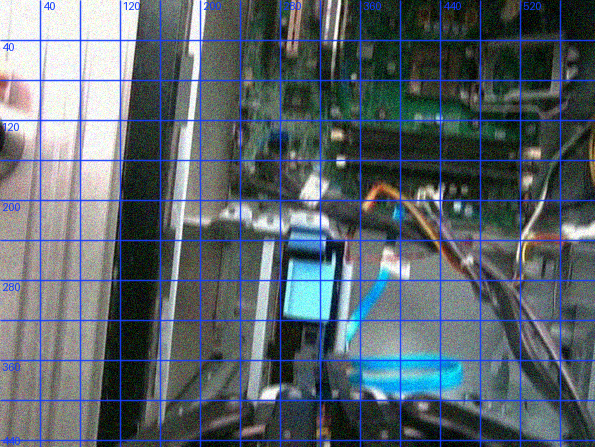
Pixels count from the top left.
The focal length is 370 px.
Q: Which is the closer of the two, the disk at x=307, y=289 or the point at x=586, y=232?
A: disk at x=307, y=289
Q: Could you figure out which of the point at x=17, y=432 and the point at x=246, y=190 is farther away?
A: point at x=17, y=432
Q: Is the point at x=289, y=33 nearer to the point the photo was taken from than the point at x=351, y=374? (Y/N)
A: N
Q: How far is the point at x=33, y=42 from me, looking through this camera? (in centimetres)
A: 34.6
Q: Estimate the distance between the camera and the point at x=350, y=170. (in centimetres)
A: 30.3
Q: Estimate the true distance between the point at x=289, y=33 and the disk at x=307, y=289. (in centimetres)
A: 22.1
